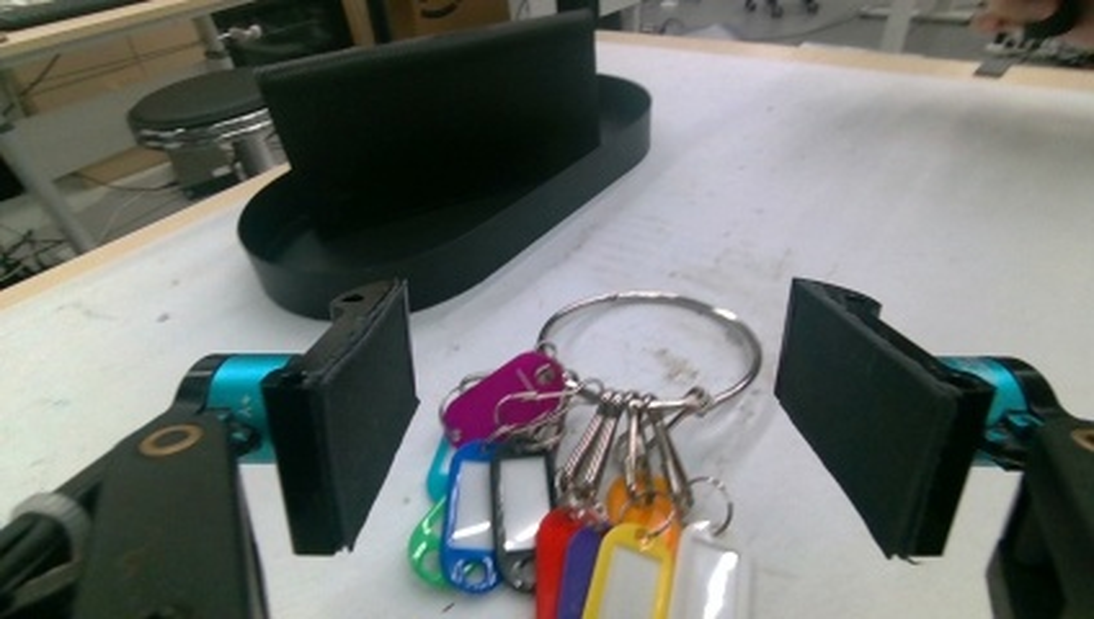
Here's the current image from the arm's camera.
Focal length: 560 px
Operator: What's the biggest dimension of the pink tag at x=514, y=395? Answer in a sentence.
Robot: I'd say 1.7 inches.
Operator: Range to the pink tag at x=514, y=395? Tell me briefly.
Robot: Estimated at 7.7 inches.
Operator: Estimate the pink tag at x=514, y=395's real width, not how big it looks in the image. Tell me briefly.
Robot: Something like 0.8 inches.
